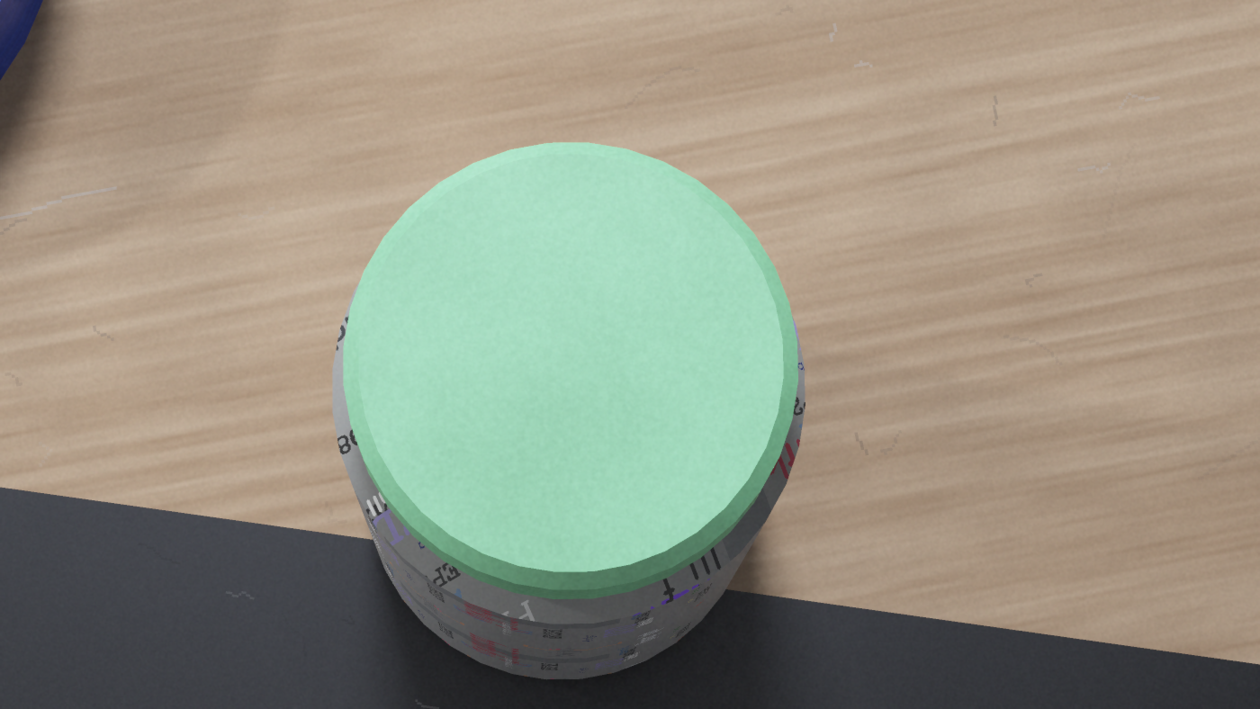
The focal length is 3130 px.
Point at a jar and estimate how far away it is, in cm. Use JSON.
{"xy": [567, 406], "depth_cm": 38.8}
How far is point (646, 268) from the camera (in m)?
0.391
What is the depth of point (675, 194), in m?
0.393
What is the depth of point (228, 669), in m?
0.497
